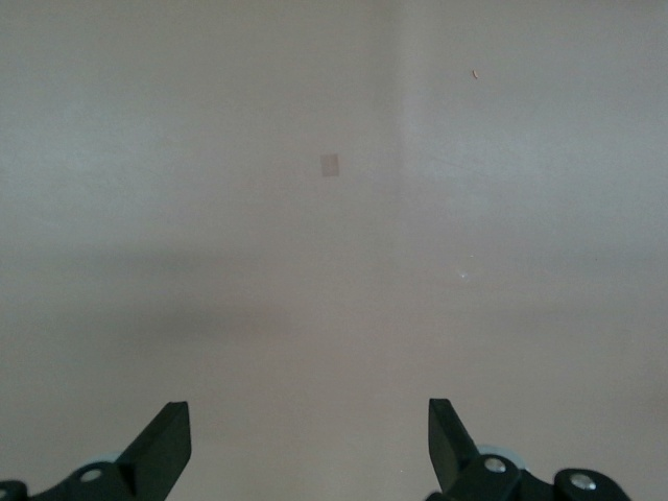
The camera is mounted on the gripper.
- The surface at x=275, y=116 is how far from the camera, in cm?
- It's roughly 54 cm from the lens.
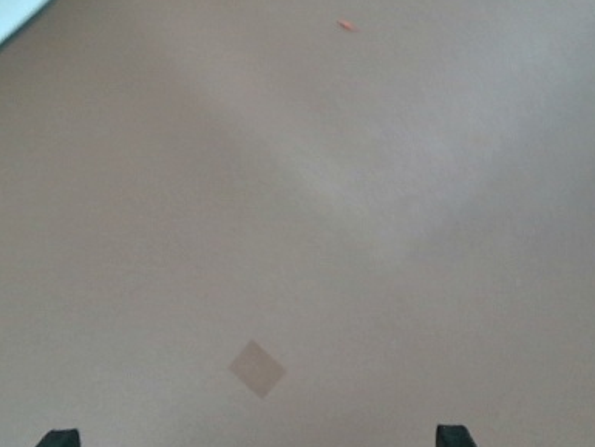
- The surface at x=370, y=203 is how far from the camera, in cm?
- It's roughly 38 cm from the lens.
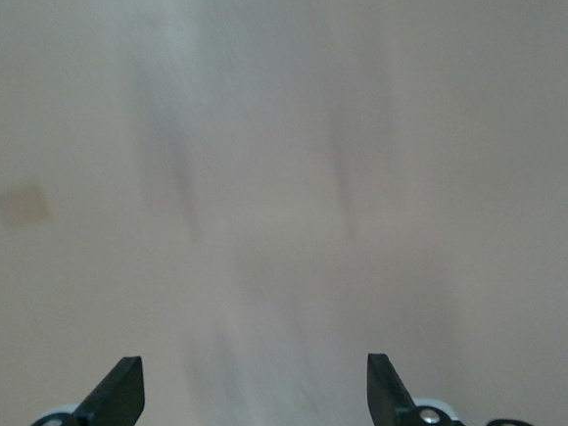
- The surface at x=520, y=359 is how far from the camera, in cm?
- It's roughly 25 cm from the lens.
